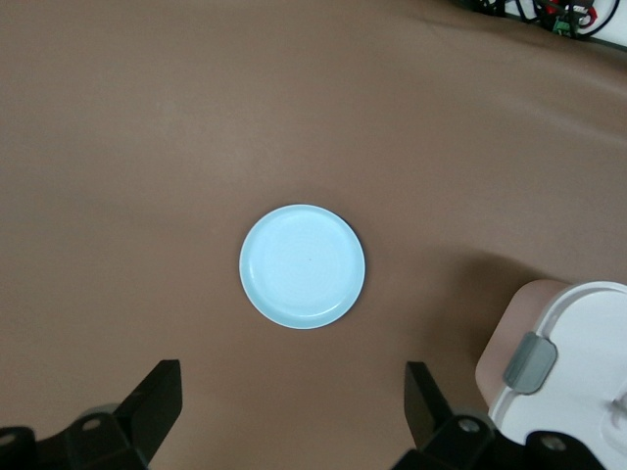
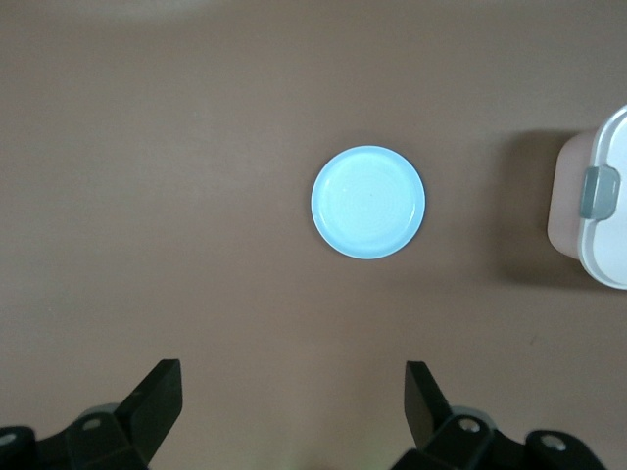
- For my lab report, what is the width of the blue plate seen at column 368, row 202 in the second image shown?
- Just about 18.8 cm.
